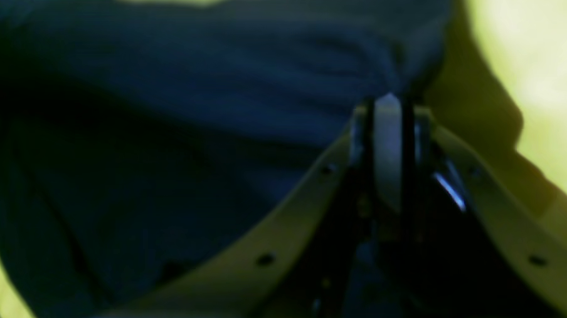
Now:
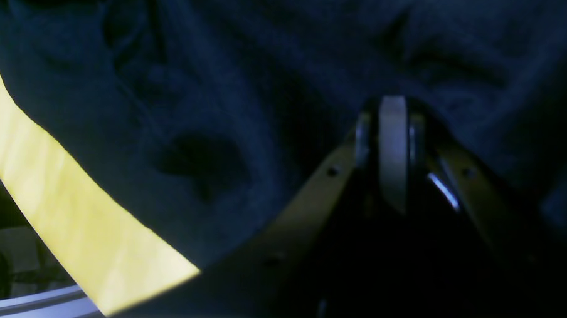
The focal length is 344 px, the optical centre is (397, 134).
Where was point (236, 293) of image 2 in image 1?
on the gripper
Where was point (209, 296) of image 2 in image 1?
on the gripper
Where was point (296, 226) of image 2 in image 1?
on the gripper
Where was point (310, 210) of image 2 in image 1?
on the gripper
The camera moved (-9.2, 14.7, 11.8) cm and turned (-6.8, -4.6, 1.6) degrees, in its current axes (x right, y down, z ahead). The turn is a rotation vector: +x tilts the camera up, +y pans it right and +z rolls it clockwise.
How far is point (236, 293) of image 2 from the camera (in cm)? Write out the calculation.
Same point in image 1: it moves with the camera, so can't triangulate
Estimated depth ≈ 5.0 cm
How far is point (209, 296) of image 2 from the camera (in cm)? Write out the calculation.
Same point in image 1: it moves with the camera, so can't triangulate
Estimated depth ≈ 4.9 cm
